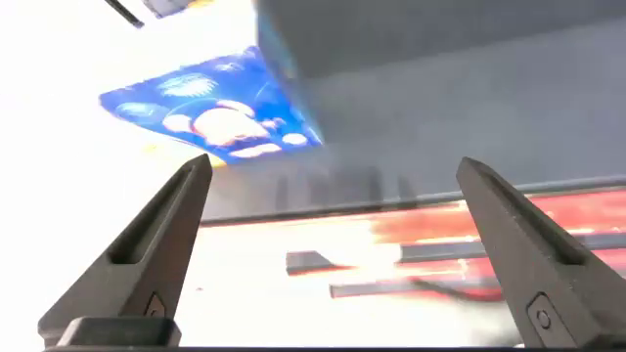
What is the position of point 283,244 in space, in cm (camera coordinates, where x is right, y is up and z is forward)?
(-2.6, -6.5, 32.0)

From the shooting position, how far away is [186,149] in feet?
0.946

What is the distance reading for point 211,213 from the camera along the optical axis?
321 millimetres

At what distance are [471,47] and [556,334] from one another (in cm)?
32.8

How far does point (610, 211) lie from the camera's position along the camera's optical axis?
0.786ft

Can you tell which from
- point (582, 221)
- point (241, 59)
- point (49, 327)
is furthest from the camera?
point (582, 221)

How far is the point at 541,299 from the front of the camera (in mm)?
75

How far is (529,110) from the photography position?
279 mm

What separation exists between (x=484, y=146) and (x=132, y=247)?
0.943 feet

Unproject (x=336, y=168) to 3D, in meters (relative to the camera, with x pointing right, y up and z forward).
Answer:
(0.027, 0.010, 0.303)

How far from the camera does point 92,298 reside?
0.069 meters

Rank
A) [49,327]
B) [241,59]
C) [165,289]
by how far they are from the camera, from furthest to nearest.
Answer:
1. [241,59]
2. [165,289]
3. [49,327]

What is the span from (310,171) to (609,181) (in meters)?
0.240

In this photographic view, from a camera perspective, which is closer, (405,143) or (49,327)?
(49,327)

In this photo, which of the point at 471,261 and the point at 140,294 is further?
the point at 471,261

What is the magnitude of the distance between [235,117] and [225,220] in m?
0.114

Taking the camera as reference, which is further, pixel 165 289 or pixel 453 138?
pixel 453 138

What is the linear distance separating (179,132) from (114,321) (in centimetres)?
22.1

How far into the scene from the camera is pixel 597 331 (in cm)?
6.0

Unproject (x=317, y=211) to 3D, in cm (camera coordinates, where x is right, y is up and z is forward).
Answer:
(0.8, -2.9, 29.2)

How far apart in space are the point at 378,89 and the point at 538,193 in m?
0.180

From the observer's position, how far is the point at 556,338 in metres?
0.070

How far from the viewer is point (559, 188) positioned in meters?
0.249
